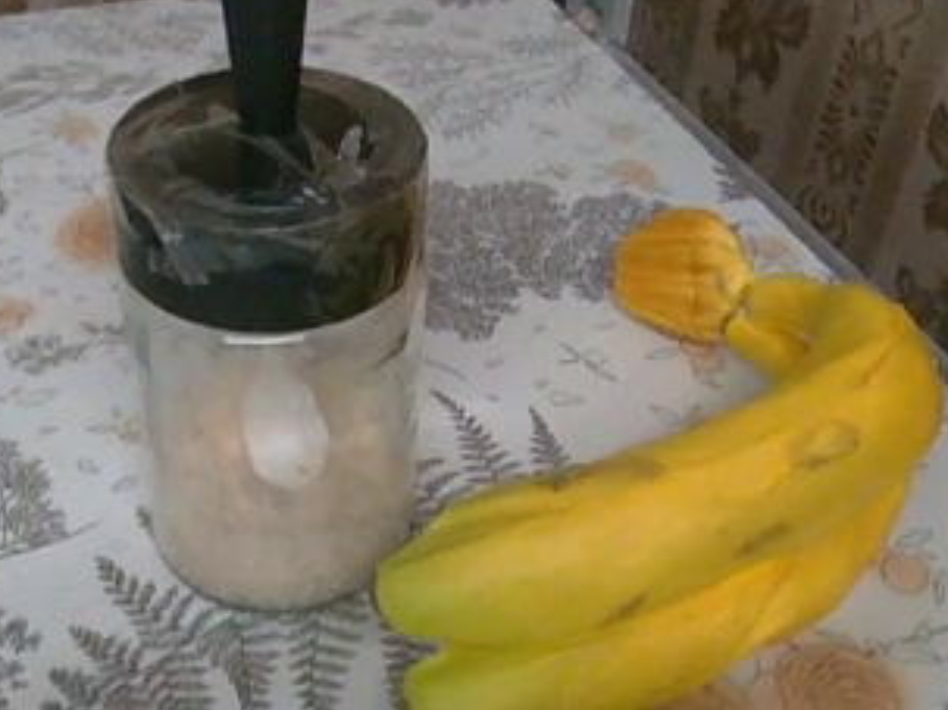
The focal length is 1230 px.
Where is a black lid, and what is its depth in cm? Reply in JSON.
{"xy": [267, 179], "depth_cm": 22.5}
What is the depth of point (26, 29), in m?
0.511
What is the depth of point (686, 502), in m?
0.235
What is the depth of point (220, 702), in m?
0.268
